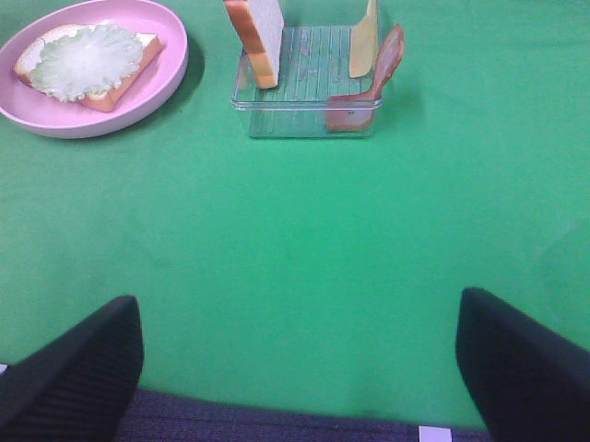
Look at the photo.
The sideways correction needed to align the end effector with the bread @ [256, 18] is 2.8 centimetres left.
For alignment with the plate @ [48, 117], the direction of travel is left.
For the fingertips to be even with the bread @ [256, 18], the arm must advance 35.1 centimetres.
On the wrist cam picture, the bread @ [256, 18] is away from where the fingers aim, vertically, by 8.0 centimetres up.
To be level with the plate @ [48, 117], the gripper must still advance 37.0 centimetres.
